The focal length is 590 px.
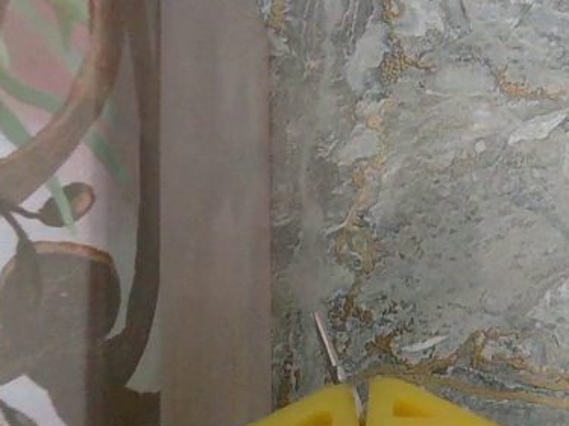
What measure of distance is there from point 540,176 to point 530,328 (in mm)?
36

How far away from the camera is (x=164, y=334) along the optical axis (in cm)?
8.7

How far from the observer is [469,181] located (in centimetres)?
13.8

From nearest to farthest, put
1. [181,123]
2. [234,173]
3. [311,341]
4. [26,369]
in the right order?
[26,369] → [181,123] → [234,173] → [311,341]

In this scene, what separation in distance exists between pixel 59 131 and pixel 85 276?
17mm

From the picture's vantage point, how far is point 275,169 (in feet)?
0.49

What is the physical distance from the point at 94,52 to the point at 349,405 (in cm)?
5.7

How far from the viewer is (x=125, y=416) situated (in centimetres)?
7.5

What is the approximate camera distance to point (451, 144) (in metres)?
0.14

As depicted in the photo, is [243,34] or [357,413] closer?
[357,413]

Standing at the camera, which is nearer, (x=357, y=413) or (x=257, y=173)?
(x=357, y=413)

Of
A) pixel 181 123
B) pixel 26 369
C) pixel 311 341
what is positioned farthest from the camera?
pixel 311 341

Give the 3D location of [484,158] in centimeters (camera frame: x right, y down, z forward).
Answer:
(4.8, -1.3, 13.7)

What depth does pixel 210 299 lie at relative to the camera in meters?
0.11

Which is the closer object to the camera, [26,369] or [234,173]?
[26,369]

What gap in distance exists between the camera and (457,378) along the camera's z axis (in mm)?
138

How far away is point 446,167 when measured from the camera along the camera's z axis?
5.48 inches

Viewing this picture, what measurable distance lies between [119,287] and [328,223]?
0.08 m

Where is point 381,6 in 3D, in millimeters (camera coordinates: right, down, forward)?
(24, -51, 143)

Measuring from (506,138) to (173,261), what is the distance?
3.39 inches

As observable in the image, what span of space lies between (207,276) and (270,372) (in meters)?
0.05

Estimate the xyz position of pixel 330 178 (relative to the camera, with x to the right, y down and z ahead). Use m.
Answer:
(0.011, -0.009, 0.145)

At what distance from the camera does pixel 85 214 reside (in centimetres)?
7.2
